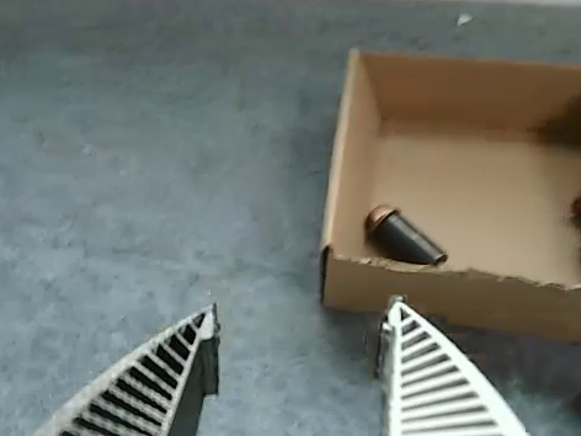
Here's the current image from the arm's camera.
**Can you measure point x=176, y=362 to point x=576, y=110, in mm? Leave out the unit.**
315

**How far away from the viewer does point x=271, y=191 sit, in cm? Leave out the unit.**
33.1

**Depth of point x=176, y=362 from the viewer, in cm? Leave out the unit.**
11.0

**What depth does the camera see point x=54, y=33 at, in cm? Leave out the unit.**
44.1

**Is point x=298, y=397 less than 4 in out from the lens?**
No

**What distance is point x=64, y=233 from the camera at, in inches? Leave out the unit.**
12.2

